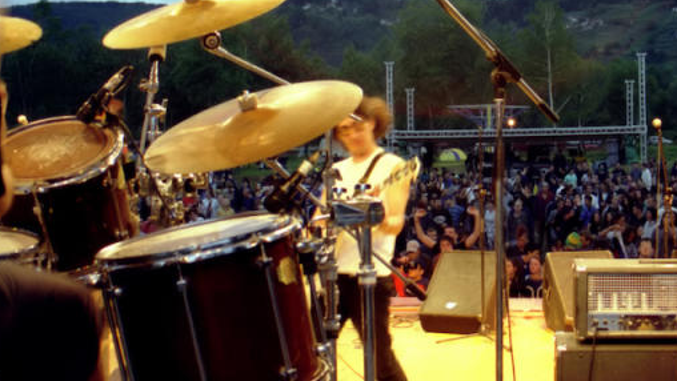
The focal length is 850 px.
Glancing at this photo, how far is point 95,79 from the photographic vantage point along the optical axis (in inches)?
912

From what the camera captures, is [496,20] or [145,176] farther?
[496,20]

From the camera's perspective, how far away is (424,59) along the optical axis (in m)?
31.0

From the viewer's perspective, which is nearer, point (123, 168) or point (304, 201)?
point (304, 201)

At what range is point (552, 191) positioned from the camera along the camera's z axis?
1216cm

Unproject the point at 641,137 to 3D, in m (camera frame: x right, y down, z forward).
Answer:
(8.51, -1.46, 23.19)

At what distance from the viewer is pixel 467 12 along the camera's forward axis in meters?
30.3

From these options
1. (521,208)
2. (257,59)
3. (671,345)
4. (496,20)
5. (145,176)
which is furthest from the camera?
(496,20)

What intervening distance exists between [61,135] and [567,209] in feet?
26.2

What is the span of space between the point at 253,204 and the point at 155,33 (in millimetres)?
11348

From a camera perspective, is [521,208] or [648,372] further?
[521,208]

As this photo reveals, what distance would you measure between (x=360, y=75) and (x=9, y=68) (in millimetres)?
30654

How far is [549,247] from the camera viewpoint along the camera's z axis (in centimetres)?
1046

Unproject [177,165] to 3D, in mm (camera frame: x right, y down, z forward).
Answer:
(-454, -73, 2527)

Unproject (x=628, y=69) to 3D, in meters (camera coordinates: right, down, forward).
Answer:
(12.72, -5.29, 36.21)

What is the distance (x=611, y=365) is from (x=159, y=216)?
1.94 meters

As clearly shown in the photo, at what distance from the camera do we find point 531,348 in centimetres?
520

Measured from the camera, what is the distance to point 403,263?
8.48 m

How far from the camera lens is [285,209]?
250 centimetres

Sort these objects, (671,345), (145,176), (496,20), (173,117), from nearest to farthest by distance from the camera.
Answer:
(671,345) < (145,176) < (173,117) < (496,20)

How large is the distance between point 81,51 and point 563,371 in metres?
24.1

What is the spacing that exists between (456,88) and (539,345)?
25.5m

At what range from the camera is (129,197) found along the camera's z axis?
11.0 feet
